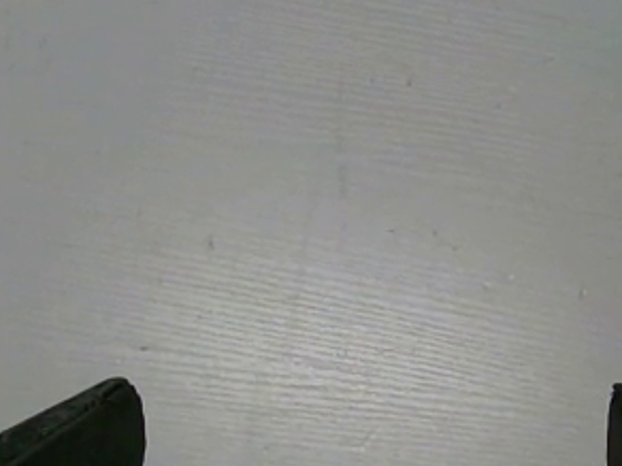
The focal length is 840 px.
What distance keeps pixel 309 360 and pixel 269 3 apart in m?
0.169

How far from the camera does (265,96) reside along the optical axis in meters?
0.386

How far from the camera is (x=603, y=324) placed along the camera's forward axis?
14.28 inches

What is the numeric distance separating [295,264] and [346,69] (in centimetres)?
9.7

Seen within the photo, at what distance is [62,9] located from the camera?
393mm

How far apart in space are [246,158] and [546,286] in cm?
14.5

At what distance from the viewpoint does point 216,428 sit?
33.8 cm

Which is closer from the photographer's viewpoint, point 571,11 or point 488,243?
point 488,243

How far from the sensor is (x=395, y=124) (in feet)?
1.268

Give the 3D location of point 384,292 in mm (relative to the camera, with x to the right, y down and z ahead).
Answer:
(32, 26, 361)

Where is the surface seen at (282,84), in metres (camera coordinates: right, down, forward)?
(-0.012, -0.067, 0.389)

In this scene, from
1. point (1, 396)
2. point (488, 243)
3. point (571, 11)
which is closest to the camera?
point (1, 396)

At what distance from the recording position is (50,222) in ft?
1.186

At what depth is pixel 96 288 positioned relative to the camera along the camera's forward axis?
1.159 ft

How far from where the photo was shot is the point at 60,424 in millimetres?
121

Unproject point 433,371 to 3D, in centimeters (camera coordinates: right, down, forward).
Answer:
(5.3, 5.9, 35.1)

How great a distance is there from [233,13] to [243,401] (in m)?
0.178

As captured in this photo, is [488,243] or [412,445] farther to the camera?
[488,243]

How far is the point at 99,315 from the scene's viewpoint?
0.350 m

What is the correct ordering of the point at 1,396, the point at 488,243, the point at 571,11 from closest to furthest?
the point at 1,396, the point at 488,243, the point at 571,11

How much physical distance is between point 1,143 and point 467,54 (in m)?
0.212

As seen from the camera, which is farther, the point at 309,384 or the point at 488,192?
the point at 488,192

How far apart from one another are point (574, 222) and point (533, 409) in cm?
9.0
